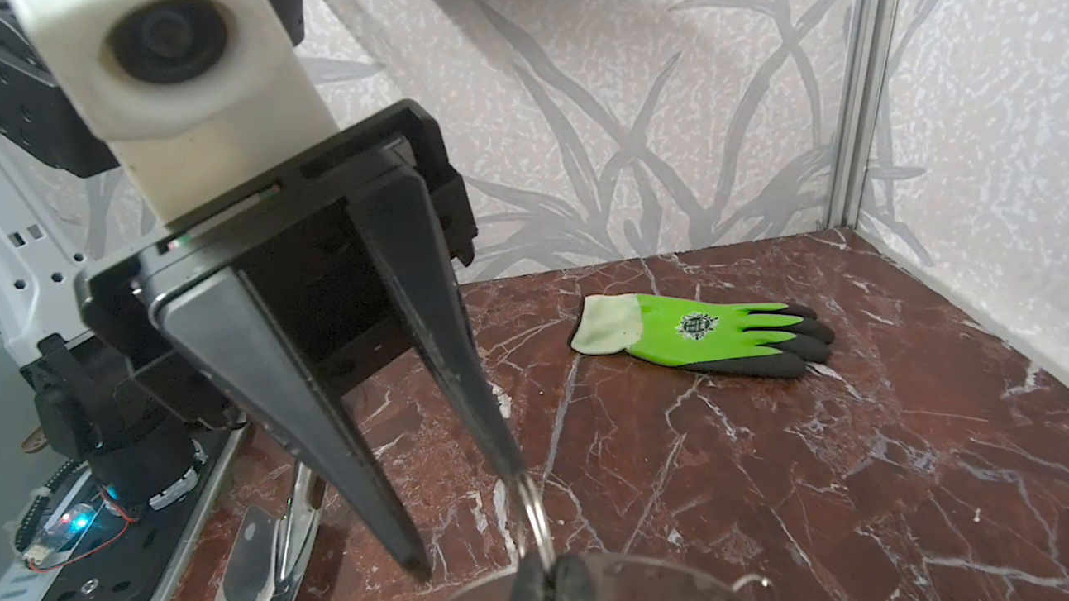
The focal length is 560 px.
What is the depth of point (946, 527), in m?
0.370
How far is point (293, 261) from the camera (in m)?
0.147
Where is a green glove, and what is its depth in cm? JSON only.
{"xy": [749, 340], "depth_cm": 52.4}
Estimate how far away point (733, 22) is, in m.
0.669
